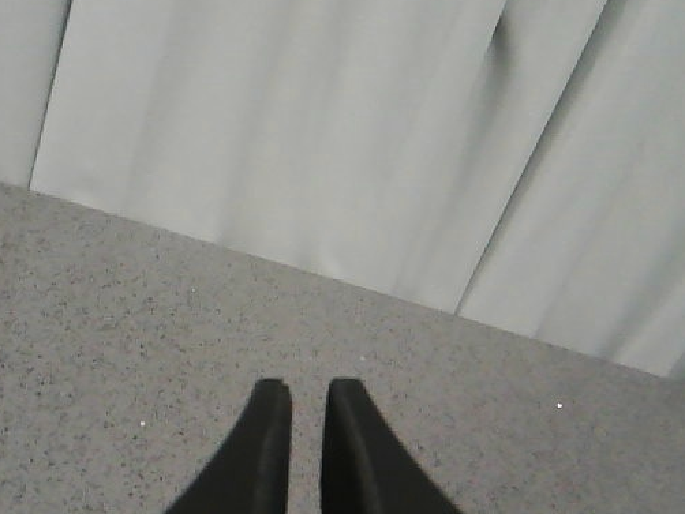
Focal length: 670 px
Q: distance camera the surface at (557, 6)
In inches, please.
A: Maybe 22.2 inches.
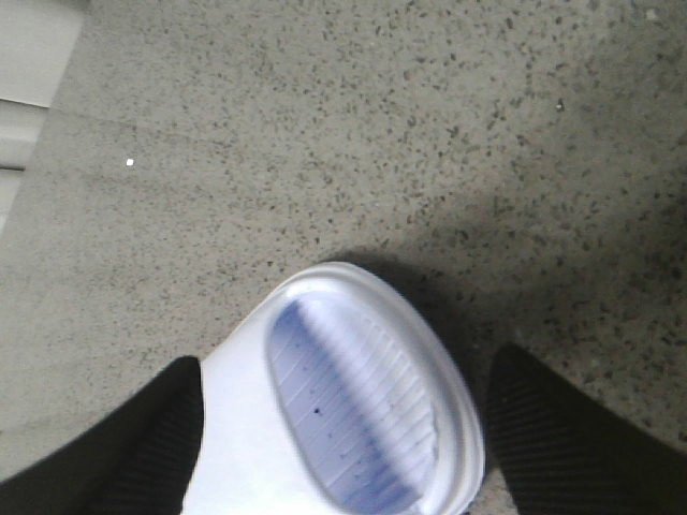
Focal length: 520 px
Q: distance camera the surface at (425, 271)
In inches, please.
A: Maybe 7.0 inches.
